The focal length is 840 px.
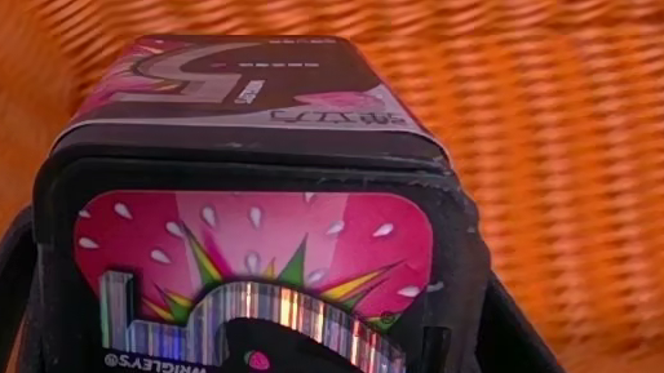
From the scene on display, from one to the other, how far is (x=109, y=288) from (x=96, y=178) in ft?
0.041

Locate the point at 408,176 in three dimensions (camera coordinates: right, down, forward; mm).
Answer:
(7, -1, 89)

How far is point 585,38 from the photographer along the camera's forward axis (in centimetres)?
33.8

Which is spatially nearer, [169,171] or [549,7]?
[169,171]

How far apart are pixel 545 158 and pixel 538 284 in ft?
0.152

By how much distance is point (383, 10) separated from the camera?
1.037 ft

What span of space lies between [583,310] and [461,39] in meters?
0.107

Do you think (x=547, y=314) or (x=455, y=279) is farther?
(x=547, y=314)

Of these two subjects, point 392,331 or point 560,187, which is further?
point 560,187

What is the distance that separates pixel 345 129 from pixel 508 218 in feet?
0.741

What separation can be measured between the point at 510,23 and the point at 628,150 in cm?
6.1

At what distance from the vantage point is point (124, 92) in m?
0.110

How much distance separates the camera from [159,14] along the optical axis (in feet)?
0.984

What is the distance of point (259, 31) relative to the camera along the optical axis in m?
0.316

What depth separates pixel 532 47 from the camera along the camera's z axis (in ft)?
1.100

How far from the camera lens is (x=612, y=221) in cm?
32.0

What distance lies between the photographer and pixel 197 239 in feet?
0.290

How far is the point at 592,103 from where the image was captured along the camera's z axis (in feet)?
1.087

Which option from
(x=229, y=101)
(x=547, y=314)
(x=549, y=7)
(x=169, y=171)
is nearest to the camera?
(x=169, y=171)

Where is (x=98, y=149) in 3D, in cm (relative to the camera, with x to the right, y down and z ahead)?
(-2.5, -0.4, 8.6)

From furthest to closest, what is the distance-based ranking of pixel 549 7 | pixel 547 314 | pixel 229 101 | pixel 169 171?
pixel 549 7 > pixel 547 314 > pixel 229 101 > pixel 169 171

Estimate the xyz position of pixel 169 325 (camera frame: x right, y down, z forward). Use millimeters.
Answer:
(-18, 15, 90)
